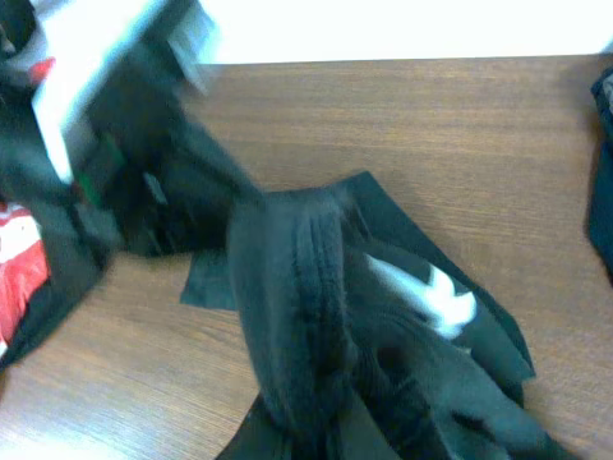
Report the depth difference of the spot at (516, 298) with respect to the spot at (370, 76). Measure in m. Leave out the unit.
-0.178
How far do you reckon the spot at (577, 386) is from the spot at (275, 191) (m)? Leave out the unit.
0.365
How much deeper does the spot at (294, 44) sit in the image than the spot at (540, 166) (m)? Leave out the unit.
0.159
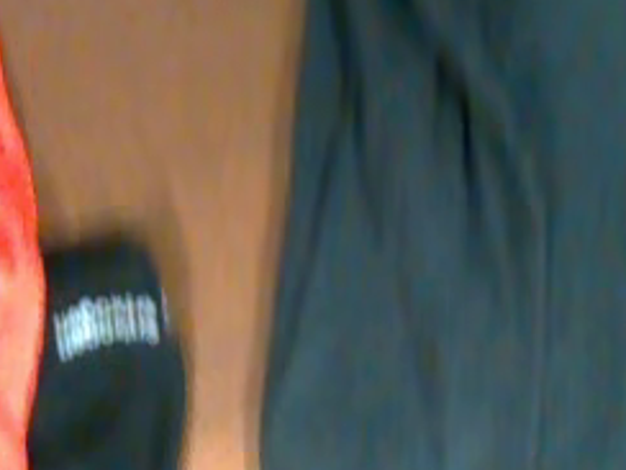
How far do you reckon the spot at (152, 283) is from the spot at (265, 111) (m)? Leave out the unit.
0.097
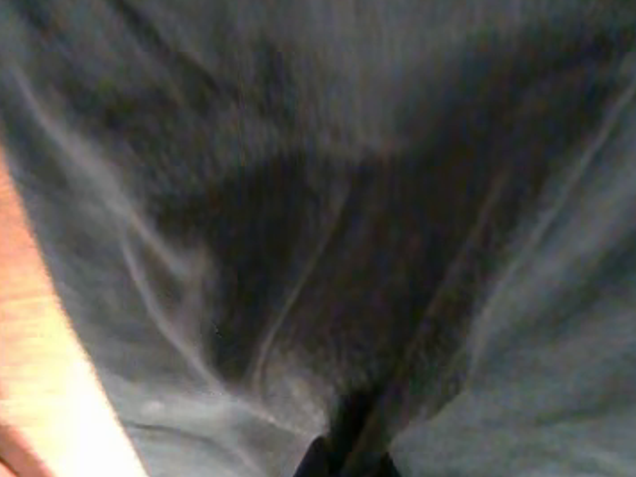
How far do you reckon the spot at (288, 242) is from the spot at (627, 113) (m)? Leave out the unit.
0.072
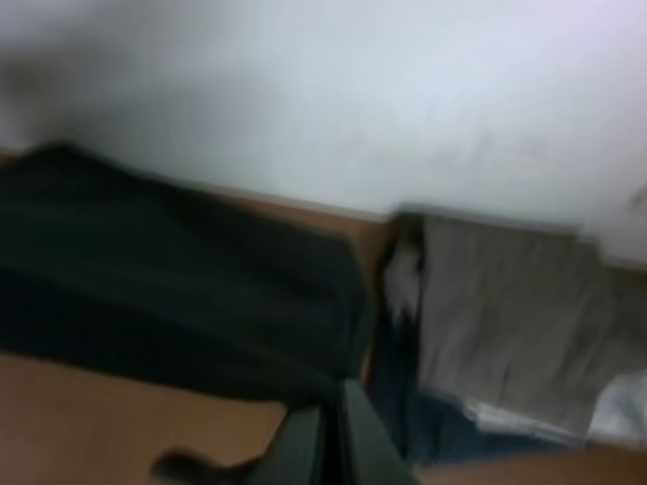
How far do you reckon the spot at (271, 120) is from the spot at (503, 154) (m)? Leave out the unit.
0.242
